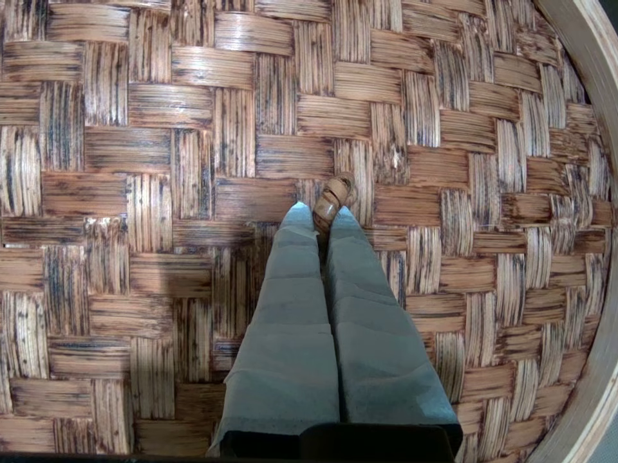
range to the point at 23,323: 0.13 meters
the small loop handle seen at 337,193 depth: 0.15 meters
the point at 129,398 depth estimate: 0.13 meters
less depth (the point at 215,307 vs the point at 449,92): the point at 215,307
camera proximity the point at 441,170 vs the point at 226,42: the point at 226,42
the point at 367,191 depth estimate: 0.15 meters
